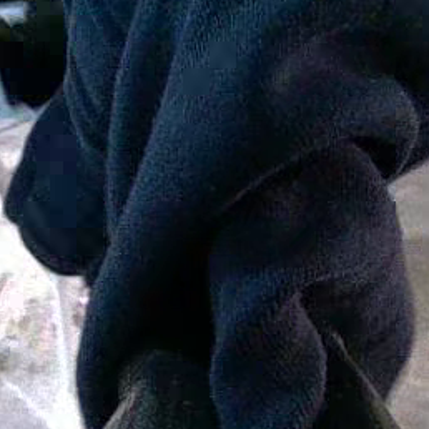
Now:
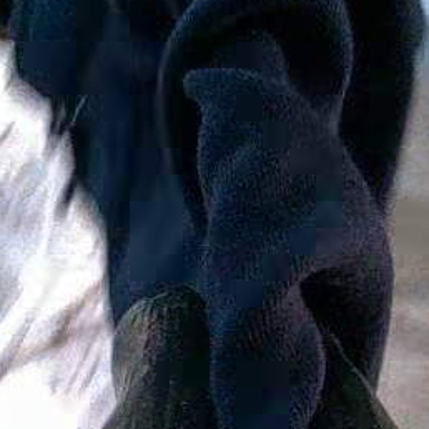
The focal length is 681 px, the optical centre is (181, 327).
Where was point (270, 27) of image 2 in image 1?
moved
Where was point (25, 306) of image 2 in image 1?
out of view
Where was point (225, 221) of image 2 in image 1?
on the gripper
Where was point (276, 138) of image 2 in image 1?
moved
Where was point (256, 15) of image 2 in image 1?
moved
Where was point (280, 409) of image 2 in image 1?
on the gripper
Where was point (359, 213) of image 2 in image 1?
on the gripper
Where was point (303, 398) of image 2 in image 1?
on the gripper
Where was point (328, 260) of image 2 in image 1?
on the gripper
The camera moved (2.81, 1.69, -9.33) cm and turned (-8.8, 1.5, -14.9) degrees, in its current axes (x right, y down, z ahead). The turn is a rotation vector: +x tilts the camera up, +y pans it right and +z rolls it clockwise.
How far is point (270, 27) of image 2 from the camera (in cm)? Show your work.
In image 1: it moved, so can't triangulate
Depth by eye: about 8.4 cm
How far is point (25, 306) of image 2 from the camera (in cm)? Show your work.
In image 1: out of view, so can't triangulate
Depth by eye: about 117.8 cm
